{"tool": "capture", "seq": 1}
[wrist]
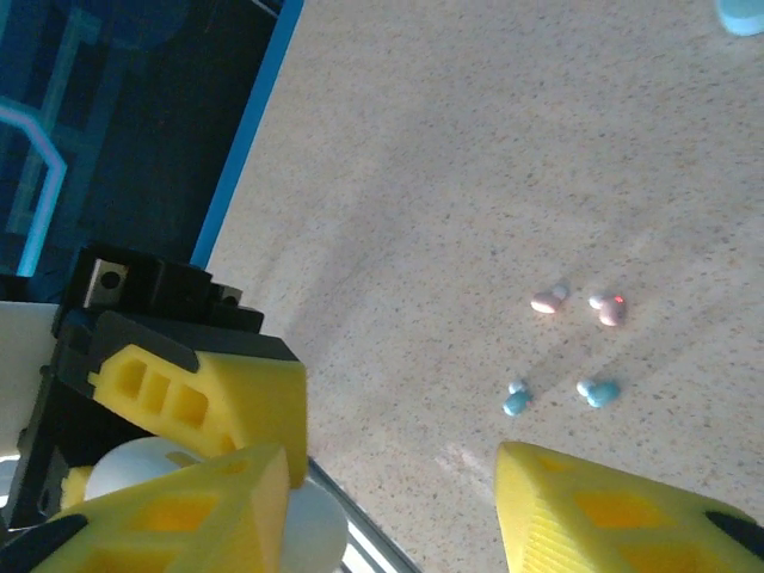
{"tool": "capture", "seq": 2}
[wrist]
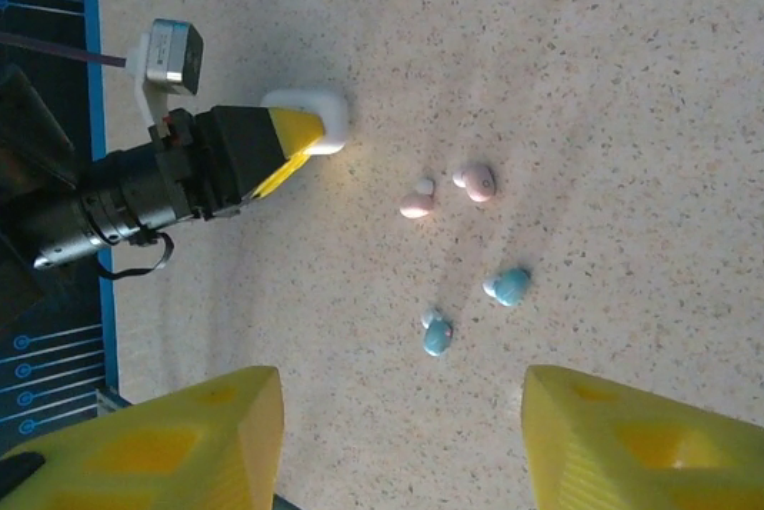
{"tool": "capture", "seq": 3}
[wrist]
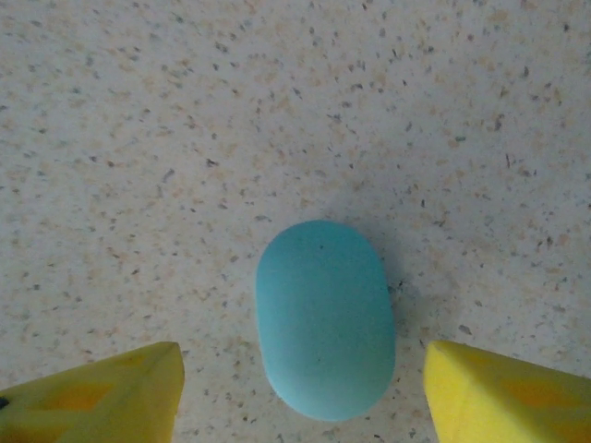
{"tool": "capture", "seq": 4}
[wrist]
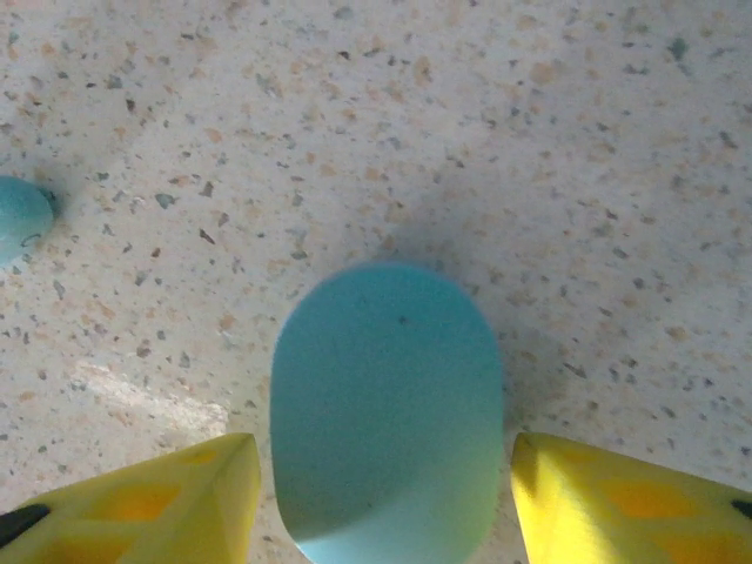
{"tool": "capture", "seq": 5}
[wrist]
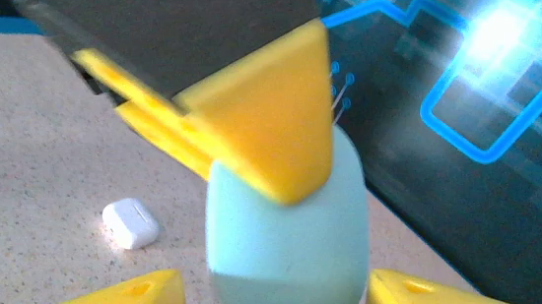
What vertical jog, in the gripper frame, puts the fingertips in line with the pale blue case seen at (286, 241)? I'd say 0.014 metres up.
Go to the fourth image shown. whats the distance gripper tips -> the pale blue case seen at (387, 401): Something like 0.022 metres.
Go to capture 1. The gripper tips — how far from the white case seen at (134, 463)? Approximately 0.060 metres.
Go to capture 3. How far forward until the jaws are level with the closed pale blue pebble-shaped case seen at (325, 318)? Approx. 0.014 metres.
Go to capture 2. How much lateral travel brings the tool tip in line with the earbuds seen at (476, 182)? 0.044 metres right, approximately.
